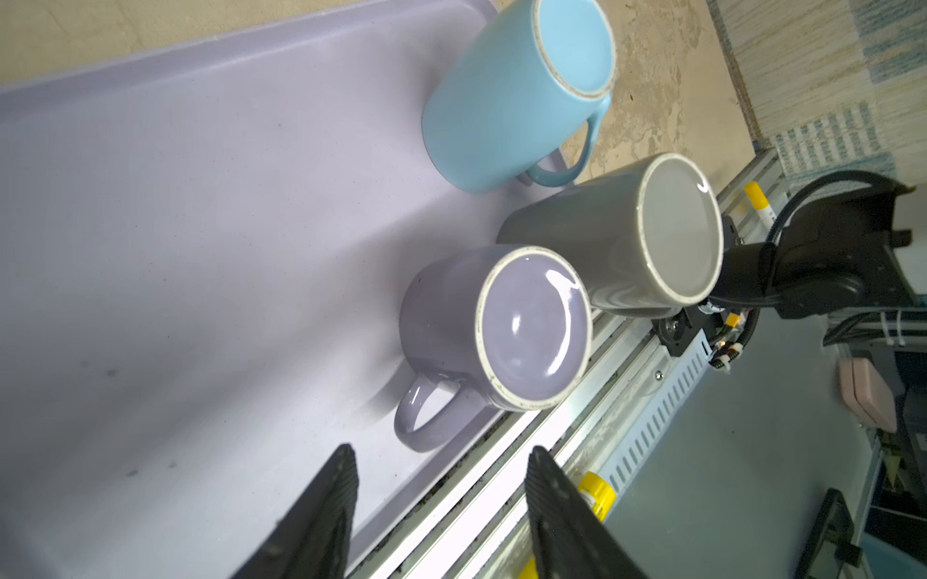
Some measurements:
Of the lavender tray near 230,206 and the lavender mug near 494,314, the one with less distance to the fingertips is the lavender mug.
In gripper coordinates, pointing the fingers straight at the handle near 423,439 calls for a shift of 1 centimetre to the left and 5 centimetres down.
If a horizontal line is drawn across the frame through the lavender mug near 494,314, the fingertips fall below it.
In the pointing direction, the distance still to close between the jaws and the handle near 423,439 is 5 centimetres.
